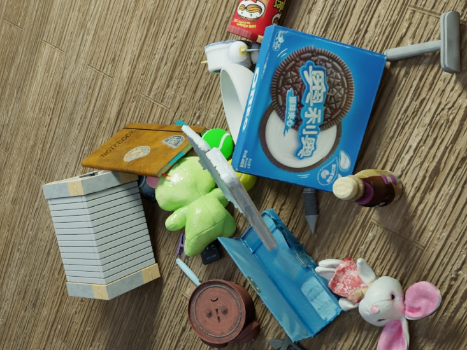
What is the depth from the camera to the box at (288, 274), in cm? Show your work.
Edges: (248, 227), (323, 329)
Real span parallel to the image plane ≈ 22.2 cm
Apparent span = √((323 − 248)² + (329 − 227)²) = 127 px
Focal length ≈ 580 px
Distance from the camera = focal length × real span / apparent span = 580 × 22.2 / 127 = 101.4 cm
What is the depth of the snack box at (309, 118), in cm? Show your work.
Edges: (326, 38), (287, 183)
Real span parallel to the image plane ≈ 24.3 cm
Apparent span = √((326 − 287)² + (183 − 38)²) = 150 px
Distance from the camera = focal length × real span / apparent span = 580 × 24.3 / 150 = 94.0 cm
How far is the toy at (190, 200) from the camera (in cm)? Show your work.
Edges: (179, 159), (230, 236)
Real span parallel to the image plane ≈ 17.8 cm
Apparent span = √((230 − 179)² + (236 − 159)²) = 92 px
Distance from the camera = focal length × real span / apparent span = 580 × 17.8 / 92 = 112.2 cm
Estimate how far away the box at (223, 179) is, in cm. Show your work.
Edges: (184, 124), (276, 247)
Real span parallel to the image plane ≈ 25.9 cm
Apparent span = √((276 − 184)² + (247 − 124)²) = 154 px
Distance from the camera = focal length × real span / apparent span = 580 × 25.9 / 154 = 97.5 cm
